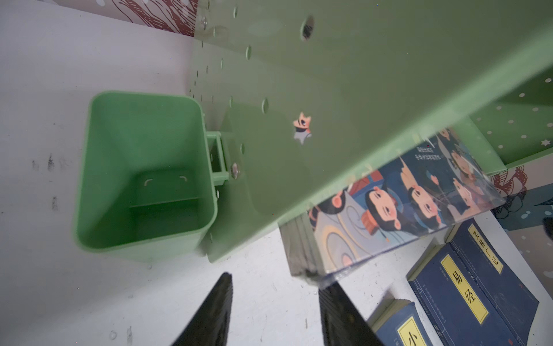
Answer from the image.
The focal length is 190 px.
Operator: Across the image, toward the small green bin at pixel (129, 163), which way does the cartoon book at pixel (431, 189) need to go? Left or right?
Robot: left
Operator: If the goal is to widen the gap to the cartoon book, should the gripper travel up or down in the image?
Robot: down
